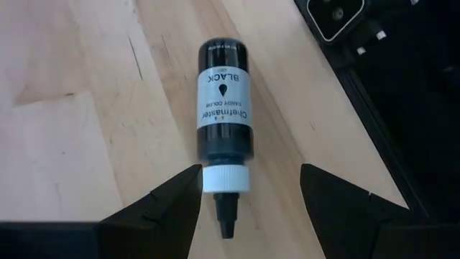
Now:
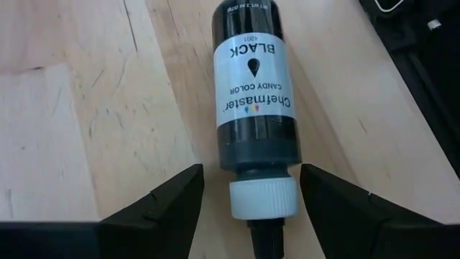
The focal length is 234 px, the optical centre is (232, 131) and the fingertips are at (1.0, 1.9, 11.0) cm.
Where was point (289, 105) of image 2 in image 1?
[245, 116]
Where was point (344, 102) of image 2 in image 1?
[297, 109]
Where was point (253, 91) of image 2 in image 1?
[221, 106]
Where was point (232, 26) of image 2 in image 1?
[211, 60]
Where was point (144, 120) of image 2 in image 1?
[150, 130]
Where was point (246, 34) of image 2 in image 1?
[220, 66]
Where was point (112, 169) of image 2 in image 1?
[128, 167]
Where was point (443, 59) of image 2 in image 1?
[373, 74]
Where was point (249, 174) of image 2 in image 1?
[216, 162]
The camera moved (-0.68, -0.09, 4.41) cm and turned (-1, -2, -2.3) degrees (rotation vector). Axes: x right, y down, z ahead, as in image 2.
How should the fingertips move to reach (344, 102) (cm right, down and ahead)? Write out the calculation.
In image 1: (297, 109)
Lens distortion: small
With the camera's turn undone = (297, 109) rotated by (1, 2, 2.3) degrees = (307, 107)
Parallax in x = 307 - 344 = -37 px
Pixels from centre = 307 - 232 = 75 px
Depth = (focal length * move right - pixels from centre * move ahead) / parallax = (234 * (-0.68) - 75 * 4.41) / (-37) = (-159.12 - 330.75) / (-37) = -489.87 / (-37) = 13.2 cm
Right of the camera = (x - centre x) * depth / focal length = (344 - 232) * 13.2 / 234 = 6.3 cm
Down from the camera = (y - centre y) * depth / focal length = (102 - 131) * 13.2 / 234 = -1.6 cm
Offset = (right, down, depth) - fingertips = (6.3, -1.6, 13.2) - (1.0, 1.9, 11.0) = (5.3, -3.5, 2.2) cm
Between the fingers? no
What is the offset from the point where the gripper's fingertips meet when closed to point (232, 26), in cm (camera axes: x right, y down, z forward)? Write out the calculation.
In image 1: (211, 60)
Lens distortion: small
With the camera's turn undone = (211, 60) rotated by (1, 2, 2.3) degrees = (222, 55)
Parallax in y = 55 - 26 = 29 px
Pixels from centre = 55 - 131 = -76 px
Depth = (focal length * move down - pixels from centre * move ahead) / parallax = (234 * (-0.09) - (-76) * 4.41) / 29 = (-21.06 - (-335.16)) / 29 = 314.1 / 29 = 10.8 cm
Right of the camera = (x - centre x) * depth / focal length = (232 - 232) * 10.8 / 234 = 0.0 cm
Down from the camera = (y - centre y) * depth / focal length = (26 - 131) * 10.8 / 234 = -4.8 cm
Offset = (right, down, depth) - fingertips = (0.0, -4.8, 10.8) - (1.0, 1.9, 11.0) = (-1.0, -6.7, -0.2) cm
Between the fingers? no
